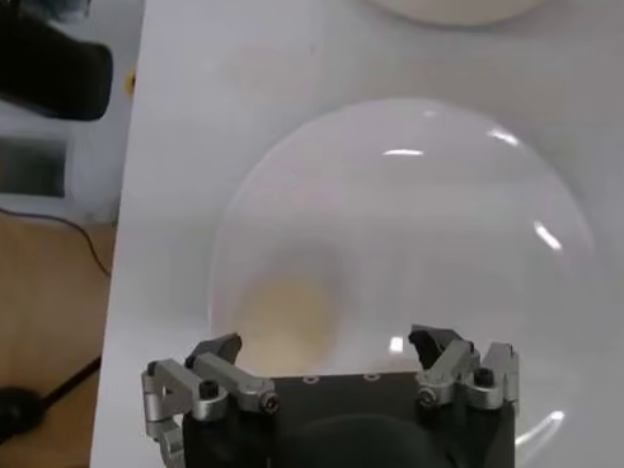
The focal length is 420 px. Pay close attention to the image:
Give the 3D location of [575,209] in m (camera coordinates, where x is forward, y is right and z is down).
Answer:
(0.360, 0.225, -0.021)

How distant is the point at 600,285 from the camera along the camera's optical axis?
367 mm

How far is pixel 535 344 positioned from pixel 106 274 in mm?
980

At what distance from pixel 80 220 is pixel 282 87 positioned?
2.198 ft

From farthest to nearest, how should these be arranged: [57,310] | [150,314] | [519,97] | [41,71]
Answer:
1. [57,310]
2. [41,71]
3. [519,97]
4. [150,314]

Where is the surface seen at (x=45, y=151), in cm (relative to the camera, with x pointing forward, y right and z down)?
(84.6, -54.8, -16.8)

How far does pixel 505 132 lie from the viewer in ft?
1.181

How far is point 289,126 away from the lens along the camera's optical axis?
37.4 centimetres

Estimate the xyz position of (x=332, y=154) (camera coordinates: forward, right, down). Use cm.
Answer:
(35.7, 1.7, -6.7)

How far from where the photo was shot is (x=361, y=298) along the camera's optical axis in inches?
14.07

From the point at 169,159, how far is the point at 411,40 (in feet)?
0.799

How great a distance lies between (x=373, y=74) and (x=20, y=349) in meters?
1.098

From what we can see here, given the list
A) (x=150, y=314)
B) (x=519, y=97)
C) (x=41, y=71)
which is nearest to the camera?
(x=150, y=314)

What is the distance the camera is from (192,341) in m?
0.350

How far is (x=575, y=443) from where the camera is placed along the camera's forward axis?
354mm

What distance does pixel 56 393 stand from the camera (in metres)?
1.008

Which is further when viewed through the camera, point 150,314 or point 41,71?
point 41,71

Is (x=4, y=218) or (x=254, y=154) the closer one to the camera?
(x=254, y=154)

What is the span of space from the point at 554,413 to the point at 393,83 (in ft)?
1.050

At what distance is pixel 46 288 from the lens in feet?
3.392

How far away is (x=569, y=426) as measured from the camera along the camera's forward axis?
35.5 cm

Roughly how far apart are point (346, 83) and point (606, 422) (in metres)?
0.372

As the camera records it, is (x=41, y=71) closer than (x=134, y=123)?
No
